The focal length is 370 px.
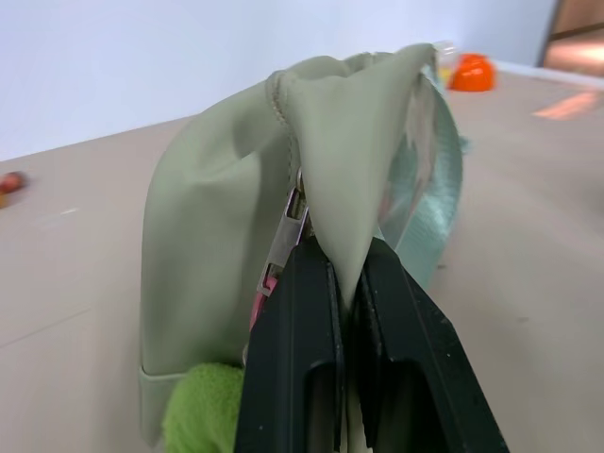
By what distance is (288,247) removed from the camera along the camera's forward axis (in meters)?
0.094

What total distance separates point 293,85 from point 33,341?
0.908ft

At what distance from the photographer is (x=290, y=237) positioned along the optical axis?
3.67 inches

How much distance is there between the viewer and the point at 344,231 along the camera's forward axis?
2.89 inches

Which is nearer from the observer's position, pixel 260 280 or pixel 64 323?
pixel 260 280

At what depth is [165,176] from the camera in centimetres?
11.3

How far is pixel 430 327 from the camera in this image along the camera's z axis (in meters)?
0.063

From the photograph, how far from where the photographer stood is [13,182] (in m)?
0.455

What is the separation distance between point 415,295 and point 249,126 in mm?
76

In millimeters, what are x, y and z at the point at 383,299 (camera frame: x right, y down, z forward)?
(14, 13, 64)

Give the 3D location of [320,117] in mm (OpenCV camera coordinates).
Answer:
(4, -26, 91)

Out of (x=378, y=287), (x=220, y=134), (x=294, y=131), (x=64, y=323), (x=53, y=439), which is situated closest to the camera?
(x=378, y=287)

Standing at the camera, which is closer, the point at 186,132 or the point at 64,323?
the point at 186,132

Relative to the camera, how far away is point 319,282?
2.59 inches

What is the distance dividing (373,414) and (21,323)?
0.312 metres

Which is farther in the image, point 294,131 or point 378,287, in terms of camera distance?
point 294,131

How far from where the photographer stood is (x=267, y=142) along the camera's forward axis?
0.108 metres

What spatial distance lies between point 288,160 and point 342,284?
1.79 inches

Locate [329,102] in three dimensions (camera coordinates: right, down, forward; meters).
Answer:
(0.007, -0.031, 0.095)

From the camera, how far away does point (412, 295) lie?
6.6cm

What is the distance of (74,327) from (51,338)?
0.015m

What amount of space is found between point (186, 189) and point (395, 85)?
0.065m

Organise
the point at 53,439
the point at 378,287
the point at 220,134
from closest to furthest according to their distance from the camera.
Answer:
the point at 378,287, the point at 220,134, the point at 53,439
